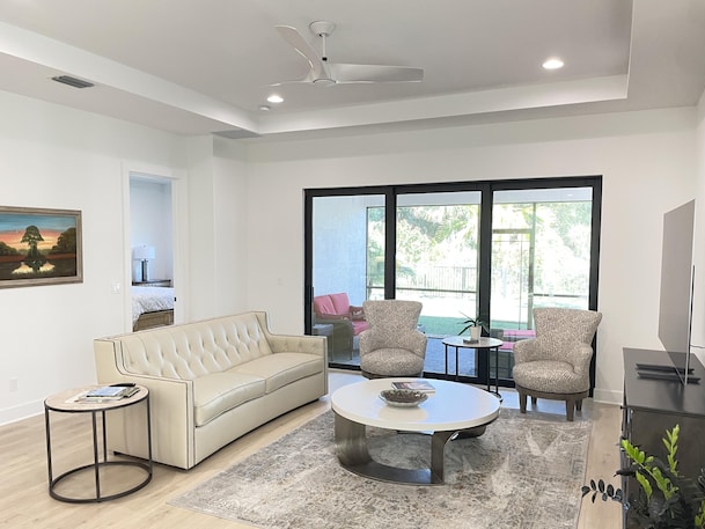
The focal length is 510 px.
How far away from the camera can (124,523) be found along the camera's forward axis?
110 inches

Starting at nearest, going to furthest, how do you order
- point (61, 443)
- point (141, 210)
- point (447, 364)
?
1. point (61, 443)
2. point (447, 364)
3. point (141, 210)

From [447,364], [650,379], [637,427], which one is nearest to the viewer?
[637,427]

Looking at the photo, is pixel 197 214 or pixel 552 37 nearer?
pixel 552 37

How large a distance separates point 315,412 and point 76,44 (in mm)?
3594

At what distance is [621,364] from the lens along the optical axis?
5.02m

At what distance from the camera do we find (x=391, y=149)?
5.97m

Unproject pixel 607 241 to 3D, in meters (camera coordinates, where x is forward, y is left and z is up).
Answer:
(5.02, -2.52, 0.23)

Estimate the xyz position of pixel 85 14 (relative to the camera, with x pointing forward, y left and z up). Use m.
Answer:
(3.31, 1.75, 1.64)

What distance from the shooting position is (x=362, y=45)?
3818 mm

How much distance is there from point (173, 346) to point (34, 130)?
236 cm

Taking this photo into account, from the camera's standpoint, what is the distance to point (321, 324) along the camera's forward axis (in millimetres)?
6593

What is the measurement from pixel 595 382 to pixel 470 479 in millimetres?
2473

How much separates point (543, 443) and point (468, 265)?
7.58ft

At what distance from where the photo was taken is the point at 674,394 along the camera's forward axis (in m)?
2.76

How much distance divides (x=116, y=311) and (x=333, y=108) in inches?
126

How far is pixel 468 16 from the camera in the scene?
3.33m

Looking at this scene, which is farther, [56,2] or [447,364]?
[447,364]

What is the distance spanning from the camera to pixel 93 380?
516 cm

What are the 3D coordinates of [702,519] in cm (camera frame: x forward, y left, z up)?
(165, -113, -83)

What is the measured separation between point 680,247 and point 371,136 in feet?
12.0

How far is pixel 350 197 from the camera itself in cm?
636

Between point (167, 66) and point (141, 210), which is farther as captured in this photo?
point (141, 210)
